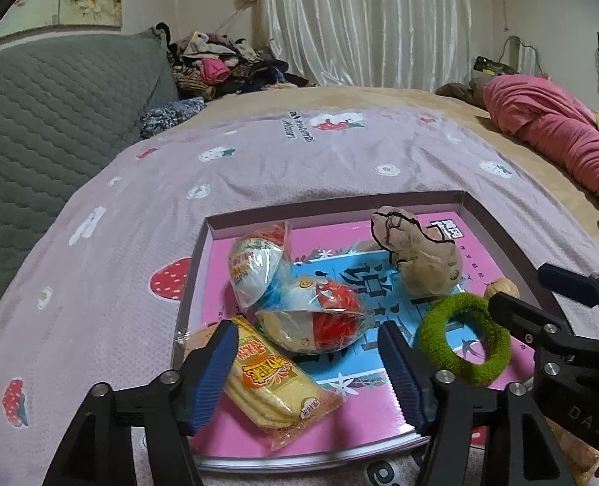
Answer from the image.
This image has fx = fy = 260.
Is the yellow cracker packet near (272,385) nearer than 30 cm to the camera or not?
Yep.

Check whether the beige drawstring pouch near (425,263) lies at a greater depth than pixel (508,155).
Nope.

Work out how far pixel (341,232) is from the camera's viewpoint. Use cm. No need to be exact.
27 cm.

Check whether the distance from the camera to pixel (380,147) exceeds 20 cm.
Yep.

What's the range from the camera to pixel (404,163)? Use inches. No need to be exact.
15 in.

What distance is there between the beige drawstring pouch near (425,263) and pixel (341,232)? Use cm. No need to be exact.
11 cm.

